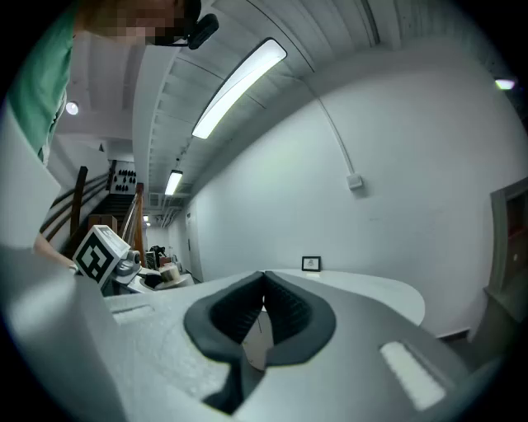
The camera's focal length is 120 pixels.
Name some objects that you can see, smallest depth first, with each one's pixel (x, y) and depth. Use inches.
small black picture frame: [313, 264], 34.1 in
long ceiling light: [175, 177], 73.1 in

